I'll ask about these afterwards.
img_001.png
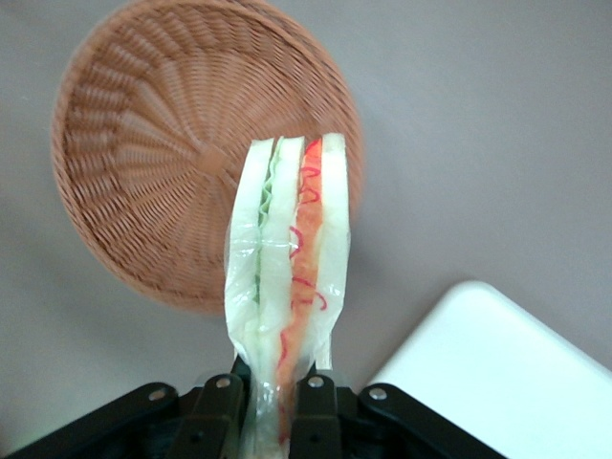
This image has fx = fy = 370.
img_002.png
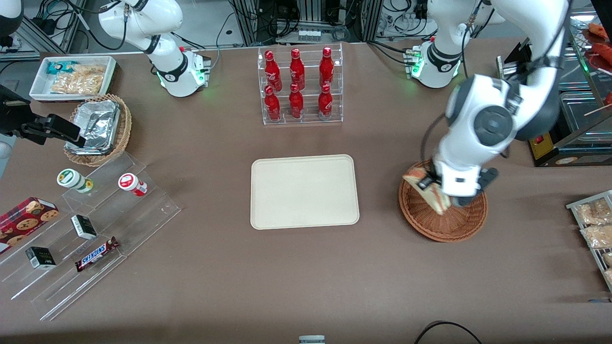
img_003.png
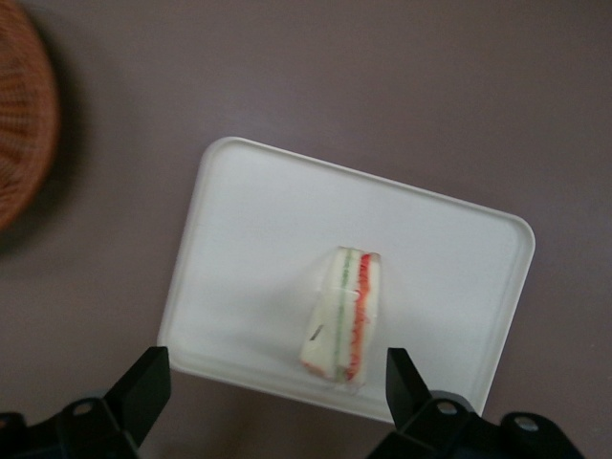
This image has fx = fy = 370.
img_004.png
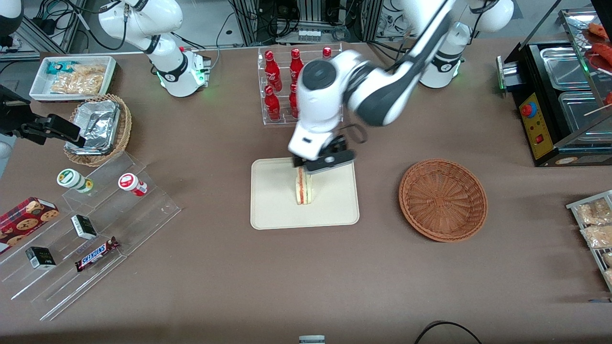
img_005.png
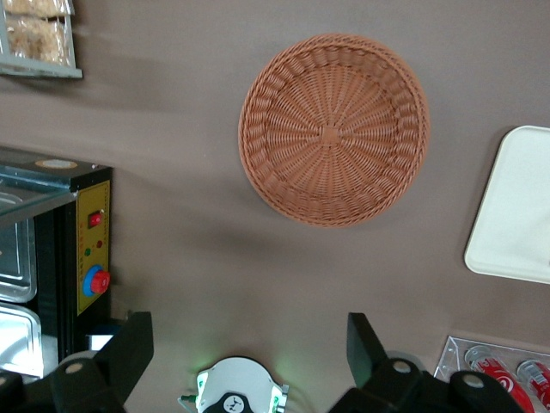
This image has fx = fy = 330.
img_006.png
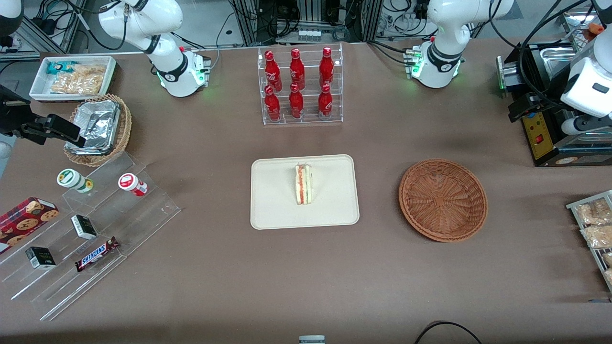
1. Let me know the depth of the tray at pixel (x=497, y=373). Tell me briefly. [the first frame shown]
About 41.2 centimetres from the camera.
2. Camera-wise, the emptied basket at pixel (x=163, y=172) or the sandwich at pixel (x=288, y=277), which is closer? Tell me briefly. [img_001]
Going with the sandwich.
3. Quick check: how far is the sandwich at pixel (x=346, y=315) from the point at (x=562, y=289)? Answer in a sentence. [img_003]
It's about 26.1 centimetres.
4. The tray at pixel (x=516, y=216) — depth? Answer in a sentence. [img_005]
It's 57.8 centimetres away.
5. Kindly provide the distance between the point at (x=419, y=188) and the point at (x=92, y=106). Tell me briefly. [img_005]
Looks like 59.4 centimetres.
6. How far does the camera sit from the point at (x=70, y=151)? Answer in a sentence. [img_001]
It's about 35.5 centimetres away.
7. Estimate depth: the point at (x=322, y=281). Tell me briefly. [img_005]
About 64.8 centimetres from the camera.
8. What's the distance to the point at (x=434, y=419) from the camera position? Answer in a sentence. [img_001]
It's 9.8 centimetres away.
